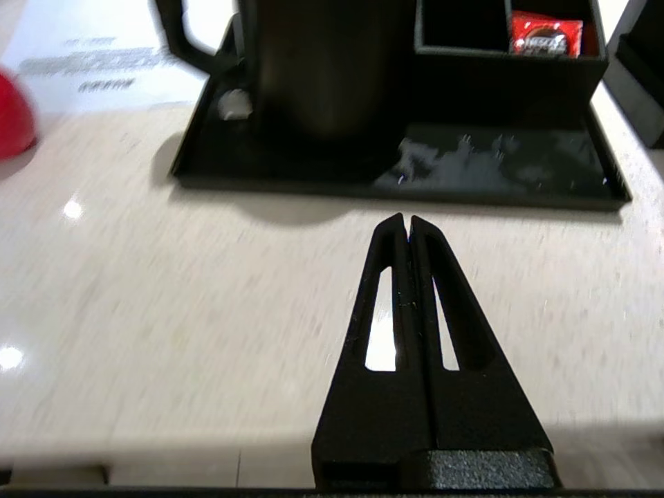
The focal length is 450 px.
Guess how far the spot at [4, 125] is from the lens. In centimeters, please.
36.5 cm

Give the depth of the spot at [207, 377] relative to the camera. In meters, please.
0.285 m

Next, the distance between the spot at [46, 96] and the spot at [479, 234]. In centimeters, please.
40.7 cm

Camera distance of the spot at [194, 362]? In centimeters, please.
29.1 cm

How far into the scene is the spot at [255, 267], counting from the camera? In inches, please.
12.9 in

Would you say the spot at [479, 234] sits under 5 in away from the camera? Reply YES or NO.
NO

